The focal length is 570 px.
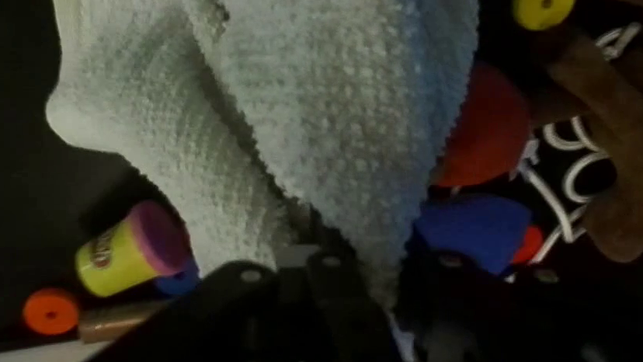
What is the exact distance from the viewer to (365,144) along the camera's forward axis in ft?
0.48

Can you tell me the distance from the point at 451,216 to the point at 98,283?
227 mm

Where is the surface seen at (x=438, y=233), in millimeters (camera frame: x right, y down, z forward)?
(71, 32, 365)

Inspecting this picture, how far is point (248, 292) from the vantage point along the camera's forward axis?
11.3 cm

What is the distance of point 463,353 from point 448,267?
0.076ft

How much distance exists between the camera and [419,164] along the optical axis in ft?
0.49

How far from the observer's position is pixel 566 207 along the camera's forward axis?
42.5cm

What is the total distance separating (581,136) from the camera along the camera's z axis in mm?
387

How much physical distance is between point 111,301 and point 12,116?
6.06 inches

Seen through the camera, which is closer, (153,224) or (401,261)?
(401,261)

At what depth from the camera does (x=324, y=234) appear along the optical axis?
0.15 m

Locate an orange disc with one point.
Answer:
(50, 312)

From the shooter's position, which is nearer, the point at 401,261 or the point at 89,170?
the point at 401,261

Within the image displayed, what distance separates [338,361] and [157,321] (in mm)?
35

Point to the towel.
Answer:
(330, 67)

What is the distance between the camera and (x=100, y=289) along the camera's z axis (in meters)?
0.36

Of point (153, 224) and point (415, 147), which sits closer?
point (415, 147)

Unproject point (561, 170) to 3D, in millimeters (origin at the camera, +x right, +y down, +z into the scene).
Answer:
(162, -8, 410)

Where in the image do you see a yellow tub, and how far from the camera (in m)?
(112,263), 0.344 m

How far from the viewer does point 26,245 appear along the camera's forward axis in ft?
1.20
